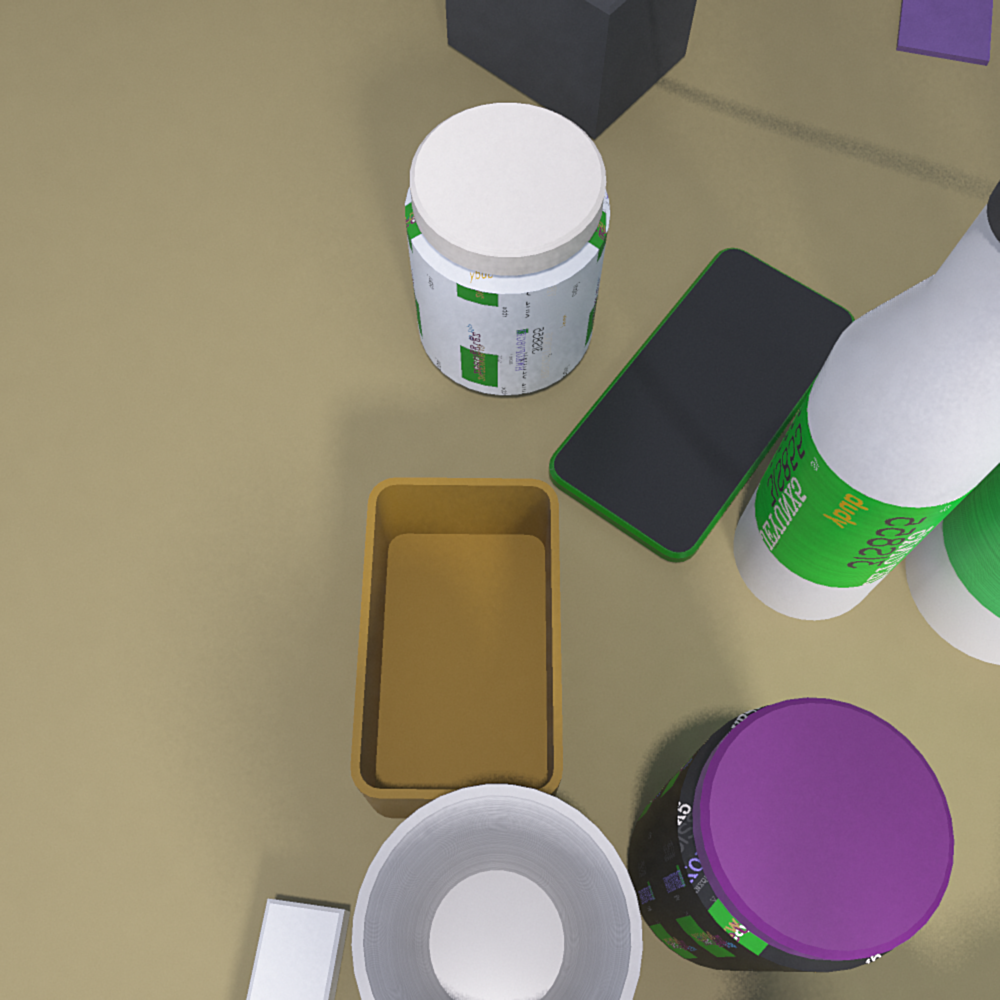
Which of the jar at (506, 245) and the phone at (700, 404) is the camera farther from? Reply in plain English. I think the phone.
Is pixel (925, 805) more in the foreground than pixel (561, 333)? yes
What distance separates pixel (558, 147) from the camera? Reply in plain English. Depth: 397 mm.
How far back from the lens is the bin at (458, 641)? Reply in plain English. Depth: 420 mm.
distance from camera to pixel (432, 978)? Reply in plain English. 359 mm or so.
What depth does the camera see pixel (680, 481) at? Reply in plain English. It's roughly 444 mm from the lens.
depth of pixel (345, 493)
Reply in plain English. Looks like 450 mm.
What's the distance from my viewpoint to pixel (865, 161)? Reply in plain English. The camera is 526 mm from pixel (865, 161).
